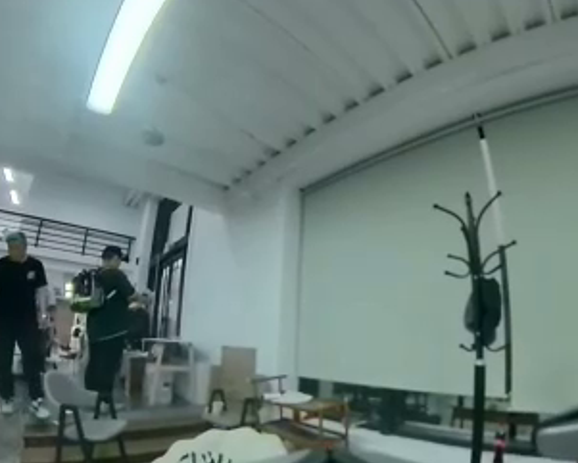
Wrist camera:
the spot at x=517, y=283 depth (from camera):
1.30 meters.
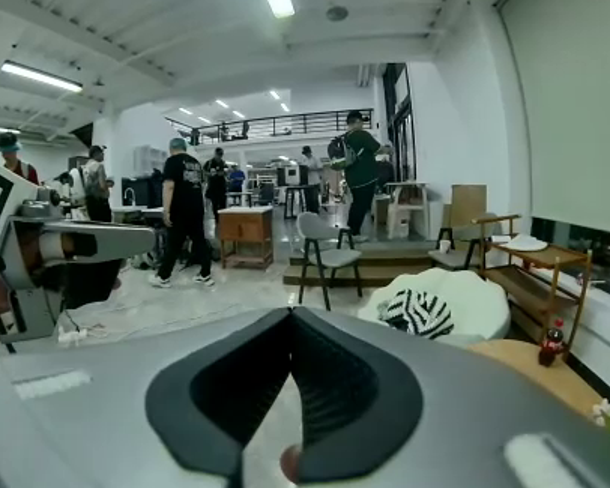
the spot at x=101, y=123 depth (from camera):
2.95 meters.
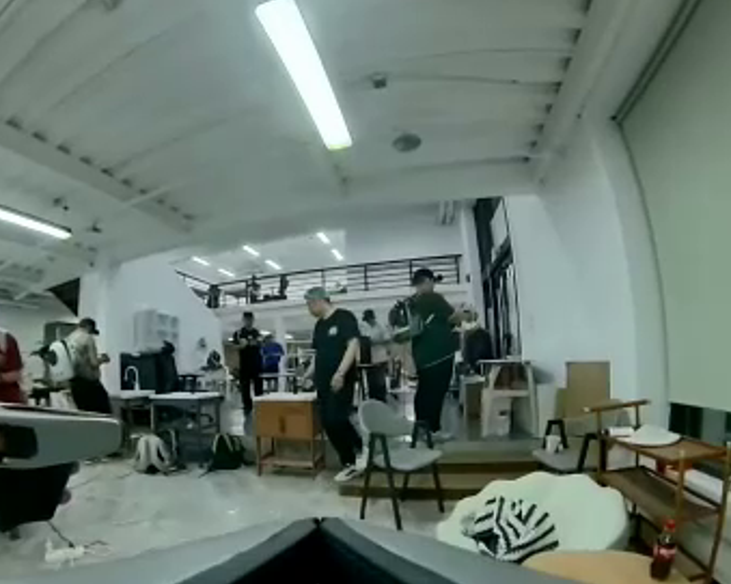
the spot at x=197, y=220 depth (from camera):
3.48 meters.
